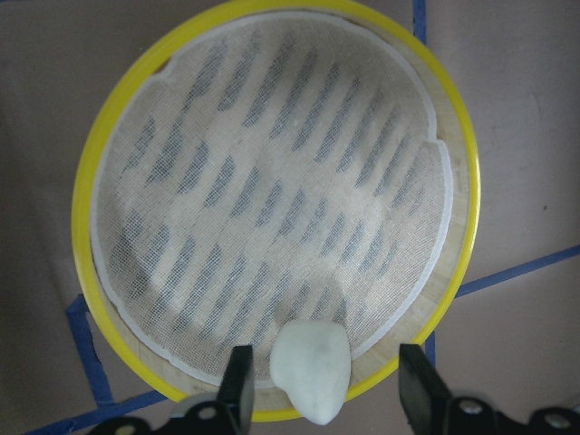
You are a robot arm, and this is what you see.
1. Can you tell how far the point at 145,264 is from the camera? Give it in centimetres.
The camera is 21.9 cm from the point at 145,264.
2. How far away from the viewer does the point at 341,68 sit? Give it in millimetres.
That's 226 mm.
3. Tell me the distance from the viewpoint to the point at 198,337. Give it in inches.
The point at 198,337 sits about 9.3 in away.
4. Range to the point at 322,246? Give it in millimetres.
256 mm or so.
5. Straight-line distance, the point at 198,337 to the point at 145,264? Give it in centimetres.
About 5.2 cm, straight-line.
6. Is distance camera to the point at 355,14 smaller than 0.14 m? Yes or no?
no
